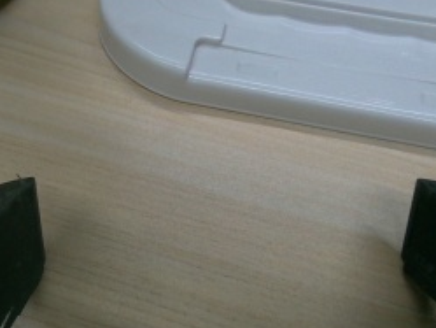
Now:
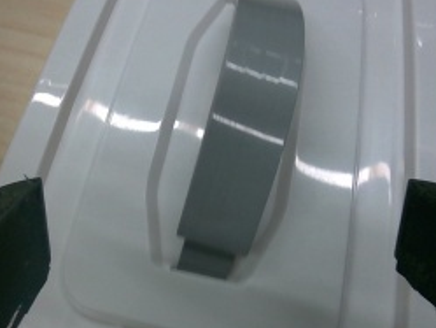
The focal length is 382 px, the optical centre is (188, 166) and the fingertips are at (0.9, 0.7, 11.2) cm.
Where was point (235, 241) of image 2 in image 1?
out of view
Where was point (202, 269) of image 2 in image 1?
out of view
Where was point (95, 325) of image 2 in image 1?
[253, 15]
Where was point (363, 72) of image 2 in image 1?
out of view
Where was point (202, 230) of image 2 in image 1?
out of view
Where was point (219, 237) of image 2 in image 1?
out of view
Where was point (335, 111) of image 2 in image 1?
out of view
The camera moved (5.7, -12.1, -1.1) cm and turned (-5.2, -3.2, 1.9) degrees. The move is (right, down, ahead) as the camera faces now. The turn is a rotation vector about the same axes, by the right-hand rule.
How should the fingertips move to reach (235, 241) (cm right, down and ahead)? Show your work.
Match in image 1: out of view, so can't triangulate
Estimated depth ≈ 12.2 cm
Right of the camera = (x − centre x) × depth ÷ focal length = (235 − 188) × 12.2 ÷ 382 = 1.5 cm
Down from the camera = (y − centre y) × depth ÷ focal length = (241 − 166) × 12.2 ÷ 382 = 2.4 cm
From the fingertips = (right, down, depth) − fingertips = (1.5, 2.4, 12.2) − (0.9, 0.7, 11.2) = (0.6, 1.7, 1.0) cm
Between the fingers? no
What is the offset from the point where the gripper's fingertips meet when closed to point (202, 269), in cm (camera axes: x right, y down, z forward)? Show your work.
Match in image 1: out of view, so can't triangulate
Estimated depth ≈ 13.5 cm
Right of the camera = (x − centre x) × depth ÷ focal length = (202 − 188) × 13.5 ÷ 382 = 0.5 cm
Down from the camera = (y − centre y) × depth ÷ focal length = (269 − 166) × 13.5 ÷ 382 = 3.6 cm
From the fingertips = (right, down, depth) − fingertips = (0.5, 3.6, 13.5) − (0.9, 0.7, 11.2) = (-0.4, 2.9, 2.3) cm
Between the fingers? no
